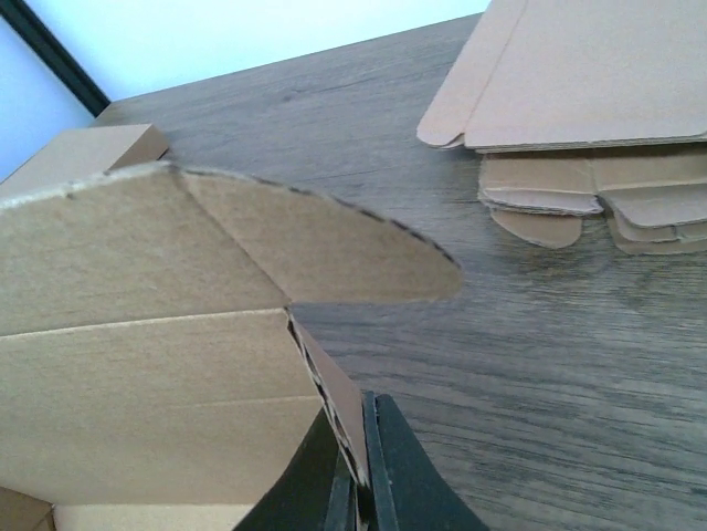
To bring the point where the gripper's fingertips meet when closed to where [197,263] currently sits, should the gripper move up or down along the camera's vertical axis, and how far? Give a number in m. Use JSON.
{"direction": "up", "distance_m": 0.035}

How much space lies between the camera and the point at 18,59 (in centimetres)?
62.1

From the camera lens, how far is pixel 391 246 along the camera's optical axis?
0.061 metres

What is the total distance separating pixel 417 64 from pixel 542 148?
8.54 inches

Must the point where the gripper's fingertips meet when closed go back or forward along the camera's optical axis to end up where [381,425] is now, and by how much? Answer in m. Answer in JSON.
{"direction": "back", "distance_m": 0.017}

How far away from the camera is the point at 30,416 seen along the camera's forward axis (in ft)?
0.388

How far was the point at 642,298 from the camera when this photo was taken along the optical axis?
0.625ft

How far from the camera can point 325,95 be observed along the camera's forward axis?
1.387 feet

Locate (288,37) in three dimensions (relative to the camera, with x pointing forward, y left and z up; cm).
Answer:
(53.4, 7.8, 28.4)

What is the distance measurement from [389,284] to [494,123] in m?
0.227

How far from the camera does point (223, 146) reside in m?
0.433

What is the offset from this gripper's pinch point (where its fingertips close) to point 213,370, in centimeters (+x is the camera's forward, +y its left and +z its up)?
(-0.6, 3.0, 1.3)

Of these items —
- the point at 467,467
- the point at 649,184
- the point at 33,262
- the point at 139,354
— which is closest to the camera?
the point at 33,262

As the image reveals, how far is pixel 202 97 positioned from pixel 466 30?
32.8cm

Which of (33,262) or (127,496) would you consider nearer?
(33,262)

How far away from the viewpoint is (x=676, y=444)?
0.506 ft

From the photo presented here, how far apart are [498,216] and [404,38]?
28.7 centimetres

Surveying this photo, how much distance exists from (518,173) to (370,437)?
0.688 ft

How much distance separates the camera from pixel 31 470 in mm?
164

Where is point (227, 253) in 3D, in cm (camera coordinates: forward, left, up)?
(6.2, 1.8, 0.2)

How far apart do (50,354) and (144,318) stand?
0.031 meters

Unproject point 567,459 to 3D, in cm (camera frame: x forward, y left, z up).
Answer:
(16.4, -8.3, -7.4)

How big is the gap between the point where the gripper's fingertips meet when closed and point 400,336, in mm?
131

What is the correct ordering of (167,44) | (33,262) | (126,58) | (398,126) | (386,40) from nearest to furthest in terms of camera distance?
1. (33,262)
2. (398,126)
3. (386,40)
4. (167,44)
5. (126,58)

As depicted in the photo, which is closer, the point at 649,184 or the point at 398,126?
the point at 649,184

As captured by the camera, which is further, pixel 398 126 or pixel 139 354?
pixel 398 126

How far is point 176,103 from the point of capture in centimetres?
56.5
